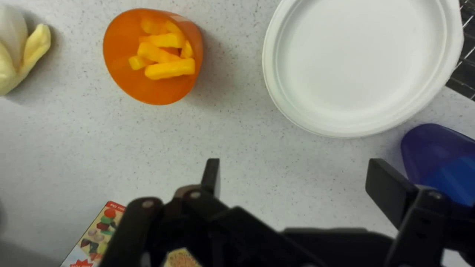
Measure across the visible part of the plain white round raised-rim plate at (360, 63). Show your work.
True size: about 18.5 cm
Opposite edges: (262, 69), (455, 69)
Apparent size = 455 - 262 = 193 px
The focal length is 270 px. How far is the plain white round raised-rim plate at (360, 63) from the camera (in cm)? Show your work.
Distance = focal length * true size / apparent size = 270 * 18.5 / 193 = 25.9 cm
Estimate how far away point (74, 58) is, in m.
0.310
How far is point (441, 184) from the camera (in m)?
0.224
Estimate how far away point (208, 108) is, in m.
0.322
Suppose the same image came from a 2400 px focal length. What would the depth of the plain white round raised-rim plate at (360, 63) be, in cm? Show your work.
Distance = focal length * true size / apparent size = 2400 * 18.5 / 193 = 230.1 cm
